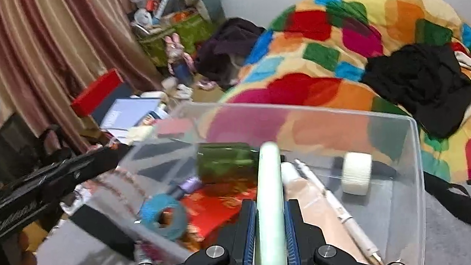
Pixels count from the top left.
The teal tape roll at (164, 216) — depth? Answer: The teal tape roll at (164, 216) sits about 16.9 centimetres away.
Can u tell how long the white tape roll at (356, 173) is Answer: Looks like 3.9 centimetres.
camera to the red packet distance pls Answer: Close to 21.5 centimetres.
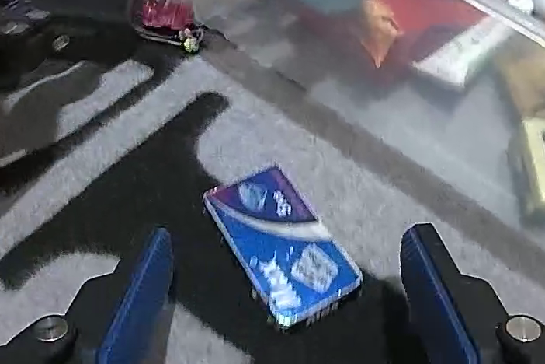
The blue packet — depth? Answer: The blue packet sits about 13.2 centimetres away.
